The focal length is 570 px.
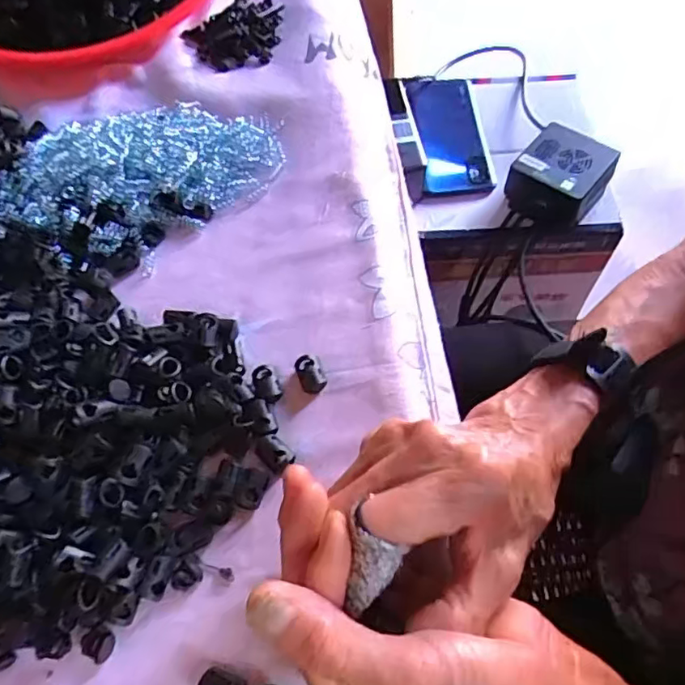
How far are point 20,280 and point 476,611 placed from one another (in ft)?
1.061

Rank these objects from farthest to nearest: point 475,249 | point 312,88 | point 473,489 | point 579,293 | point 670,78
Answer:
point 670,78, point 579,293, point 475,249, point 312,88, point 473,489

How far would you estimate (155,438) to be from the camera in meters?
0.294

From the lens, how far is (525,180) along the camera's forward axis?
1.753 feet

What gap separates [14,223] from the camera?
1.225 feet

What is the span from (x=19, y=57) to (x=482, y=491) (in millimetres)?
474

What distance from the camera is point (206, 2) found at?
0.485 m

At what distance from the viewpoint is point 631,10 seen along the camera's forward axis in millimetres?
1043

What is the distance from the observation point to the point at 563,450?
0.276 metres

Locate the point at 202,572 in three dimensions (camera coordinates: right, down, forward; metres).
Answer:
(-0.068, 0.111, 0.276)

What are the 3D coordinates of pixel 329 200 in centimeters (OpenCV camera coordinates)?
(-0.9, -9.4, 37.9)

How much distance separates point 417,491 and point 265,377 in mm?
139

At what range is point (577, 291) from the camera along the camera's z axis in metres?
0.632

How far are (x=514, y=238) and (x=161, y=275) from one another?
355mm

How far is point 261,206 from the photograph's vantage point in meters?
0.380

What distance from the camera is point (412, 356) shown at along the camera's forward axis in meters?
0.333

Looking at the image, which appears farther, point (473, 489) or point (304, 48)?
point (304, 48)

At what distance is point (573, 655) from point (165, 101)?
1.431 feet

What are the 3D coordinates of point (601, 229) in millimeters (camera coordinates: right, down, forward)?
(248, -108, 550)

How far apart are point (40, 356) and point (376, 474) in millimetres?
201

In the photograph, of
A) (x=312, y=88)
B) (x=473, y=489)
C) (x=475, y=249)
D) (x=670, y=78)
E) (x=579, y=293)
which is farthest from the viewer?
(x=670, y=78)

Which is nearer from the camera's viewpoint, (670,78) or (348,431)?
(348,431)

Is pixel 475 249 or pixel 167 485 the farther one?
pixel 475 249
